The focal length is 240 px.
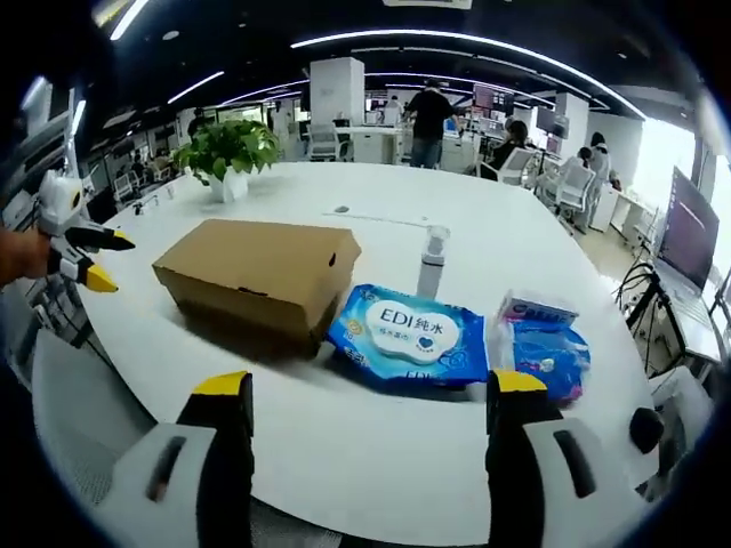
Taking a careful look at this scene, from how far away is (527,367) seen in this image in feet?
0.659

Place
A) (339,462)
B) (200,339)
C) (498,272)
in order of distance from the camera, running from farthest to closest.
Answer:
(498,272) → (200,339) → (339,462)

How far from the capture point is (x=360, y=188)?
2.514ft

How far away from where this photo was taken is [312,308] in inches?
9.45

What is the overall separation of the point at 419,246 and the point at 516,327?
0.894 feet

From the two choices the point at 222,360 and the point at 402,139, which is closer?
the point at 222,360

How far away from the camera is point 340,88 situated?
4.232 metres

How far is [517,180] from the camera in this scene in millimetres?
2161

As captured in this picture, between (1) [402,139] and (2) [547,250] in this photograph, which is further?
(1) [402,139]

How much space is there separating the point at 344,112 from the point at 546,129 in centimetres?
411.5

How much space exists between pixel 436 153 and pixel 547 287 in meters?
2.697

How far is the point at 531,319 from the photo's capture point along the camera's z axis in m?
0.249

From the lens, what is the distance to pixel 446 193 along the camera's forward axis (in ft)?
2.448

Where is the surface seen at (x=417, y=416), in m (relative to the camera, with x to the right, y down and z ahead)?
(0.053, 0.153, 0.214)

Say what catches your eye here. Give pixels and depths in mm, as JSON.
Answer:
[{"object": "blue wet-wipe pack", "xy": [409, 337], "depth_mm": 258}, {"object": "potted plant", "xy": [229, 154], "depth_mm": 615}, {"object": "brown cardboard shoe box", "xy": [257, 273], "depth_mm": 257}, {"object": "white spray bottle", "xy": [432, 260], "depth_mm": 286}, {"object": "white round table", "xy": [377, 422], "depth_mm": 210}]

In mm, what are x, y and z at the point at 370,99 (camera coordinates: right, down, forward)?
(105, -4357, 5050)

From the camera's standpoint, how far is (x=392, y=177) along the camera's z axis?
2.891 ft

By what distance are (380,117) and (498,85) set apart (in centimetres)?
331.8
